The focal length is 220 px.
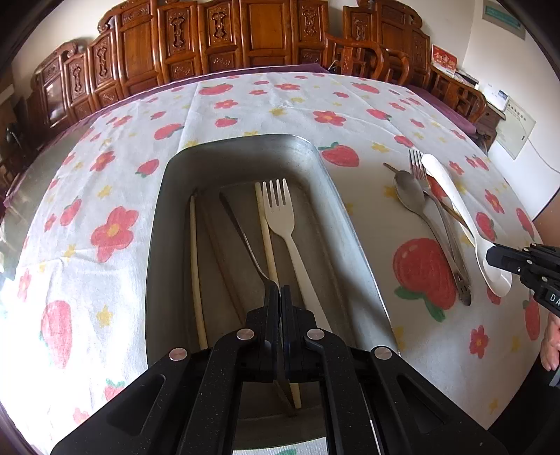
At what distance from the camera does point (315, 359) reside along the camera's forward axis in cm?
7.0

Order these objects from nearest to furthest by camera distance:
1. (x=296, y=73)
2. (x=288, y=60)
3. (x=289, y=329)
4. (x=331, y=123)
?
(x=289, y=329)
(x=331, y=123)
(x=296, y=73)
(x=288, y=60)

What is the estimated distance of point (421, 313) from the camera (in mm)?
145

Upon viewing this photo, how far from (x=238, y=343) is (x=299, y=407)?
8.7 cm

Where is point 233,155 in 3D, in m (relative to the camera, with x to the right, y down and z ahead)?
(-0.041, -0.074, 0.181)

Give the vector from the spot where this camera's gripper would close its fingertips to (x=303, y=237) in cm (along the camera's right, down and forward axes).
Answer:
(2.0, -3.5, 4.9)

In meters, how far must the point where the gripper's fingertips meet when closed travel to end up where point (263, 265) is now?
0.039

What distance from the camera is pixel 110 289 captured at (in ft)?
0.485

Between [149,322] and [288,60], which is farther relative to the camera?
[288,60]

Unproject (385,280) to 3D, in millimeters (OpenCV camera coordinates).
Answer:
(88, 35, 161)

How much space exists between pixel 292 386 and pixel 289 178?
0.591 feet

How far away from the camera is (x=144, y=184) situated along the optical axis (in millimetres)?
217

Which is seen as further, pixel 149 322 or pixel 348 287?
pixel 348 287

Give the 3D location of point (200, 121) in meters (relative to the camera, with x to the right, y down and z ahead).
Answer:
(-0.128, -0.189, 0.295)

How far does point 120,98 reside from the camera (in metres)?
0.782

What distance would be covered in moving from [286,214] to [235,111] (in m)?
0.245

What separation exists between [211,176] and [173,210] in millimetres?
56

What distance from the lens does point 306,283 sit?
154mm

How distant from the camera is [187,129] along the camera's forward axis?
0.282 metres

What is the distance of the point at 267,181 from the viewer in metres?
0.208

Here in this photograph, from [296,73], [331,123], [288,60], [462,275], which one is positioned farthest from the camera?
[288,60]

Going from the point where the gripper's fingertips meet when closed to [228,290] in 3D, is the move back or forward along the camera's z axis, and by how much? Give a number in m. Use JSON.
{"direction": "forward", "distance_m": 0.023}

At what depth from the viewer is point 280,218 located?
18.2 cm

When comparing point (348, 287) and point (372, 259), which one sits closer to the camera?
point (348, 287)

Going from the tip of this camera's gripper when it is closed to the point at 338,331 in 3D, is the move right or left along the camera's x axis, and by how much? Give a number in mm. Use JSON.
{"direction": "right", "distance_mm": 42}

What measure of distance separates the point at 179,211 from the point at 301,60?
1.215 meters

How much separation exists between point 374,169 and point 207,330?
0.246m
